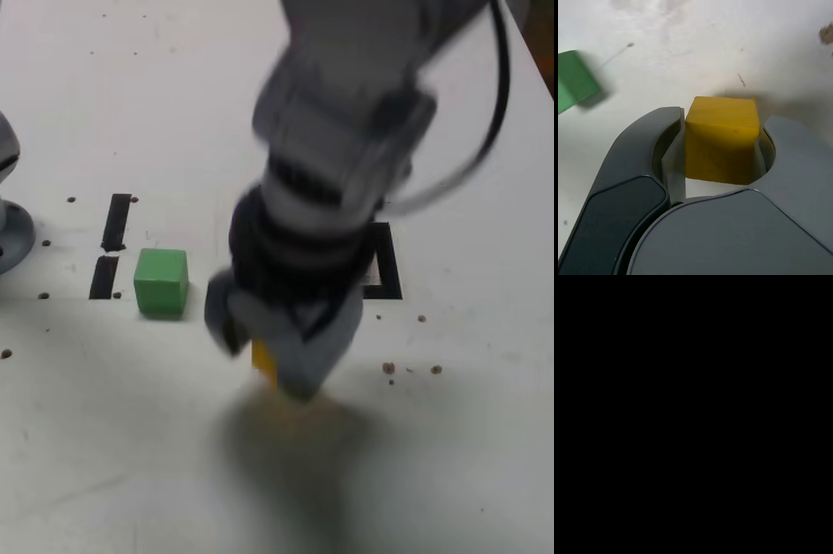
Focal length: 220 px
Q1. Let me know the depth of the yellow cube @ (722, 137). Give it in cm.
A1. 11.2 centimeters.

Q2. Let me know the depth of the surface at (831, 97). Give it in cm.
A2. 16.2 centimeters.

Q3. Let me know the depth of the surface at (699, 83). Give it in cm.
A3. 17.3 centimeters.

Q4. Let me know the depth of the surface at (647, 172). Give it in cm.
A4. 7.6 centimeters.

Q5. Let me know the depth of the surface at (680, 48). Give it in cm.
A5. 16.3 centimeters.

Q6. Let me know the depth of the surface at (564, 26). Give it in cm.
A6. 16.8 centimeters.

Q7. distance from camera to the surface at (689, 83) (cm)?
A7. 17.5 centimeters.

